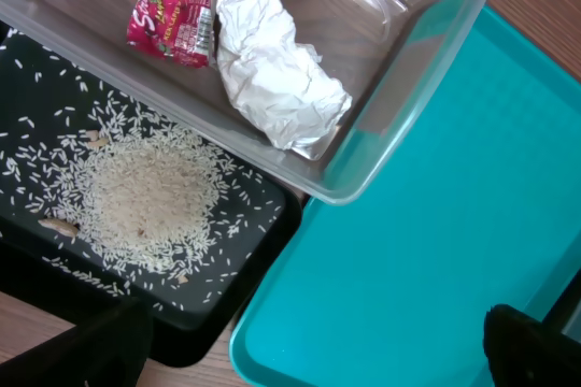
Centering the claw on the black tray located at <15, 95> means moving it 23 cm to the left and 2 cm up.
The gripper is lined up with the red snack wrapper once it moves 11 cm to the left and 7 cm up.
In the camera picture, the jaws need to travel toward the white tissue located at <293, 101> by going up.
